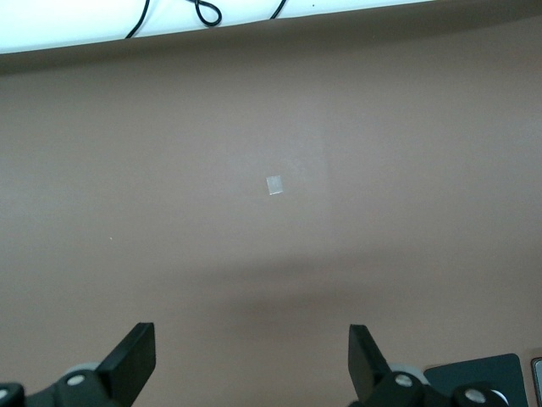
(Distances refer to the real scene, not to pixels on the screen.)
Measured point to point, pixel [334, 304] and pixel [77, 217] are 47.9 centimeters apart.
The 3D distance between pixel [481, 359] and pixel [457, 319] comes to 7.9 centimeters.
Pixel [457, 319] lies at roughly 55.7 centimeters from the camera.
